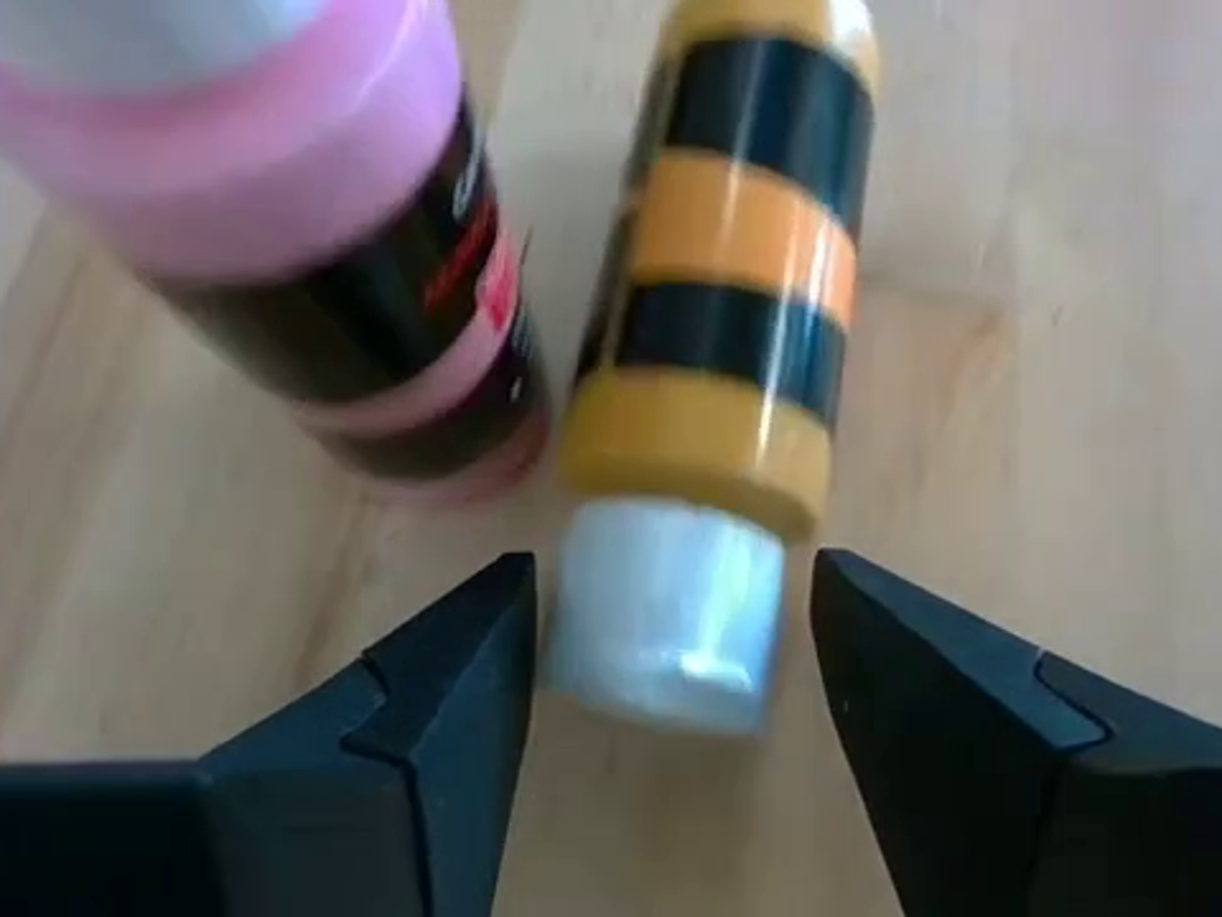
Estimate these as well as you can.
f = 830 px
Q1. Is the white cap at (665, 625) too wide for fingers limited to a 0.05 metres opening?
A1. nope

Q2. To drag the white cap at (665, 625) across to the bottle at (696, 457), does it go up or down in the image?
A2. up

